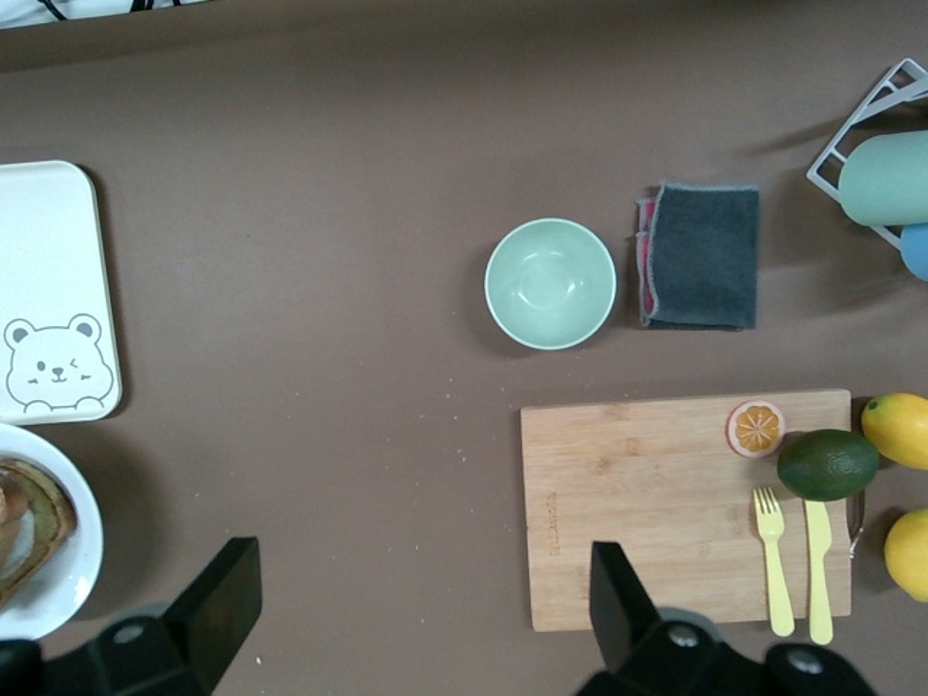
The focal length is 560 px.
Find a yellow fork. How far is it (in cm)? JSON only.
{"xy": [772, 557], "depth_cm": 56.8}
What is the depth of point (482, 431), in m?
0.58
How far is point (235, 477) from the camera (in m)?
0.60
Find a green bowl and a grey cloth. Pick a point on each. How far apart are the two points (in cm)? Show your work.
Green bowl: pixel (550, 284), depth ≈ 55.6 cm
Grey cloth: pixel (699, 257), depth ≈ 54.3 cm
Offset in the image plane ≈ 14.6 cm
Depth offset = 55.6 - 54.3 = 1.3 cm
Total distance = sqrt(offset in the image plane^2 + depth offset^2) = sqrt(14.6^2 + 1.3^2) = 14.7 cm
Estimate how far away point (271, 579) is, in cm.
60.6
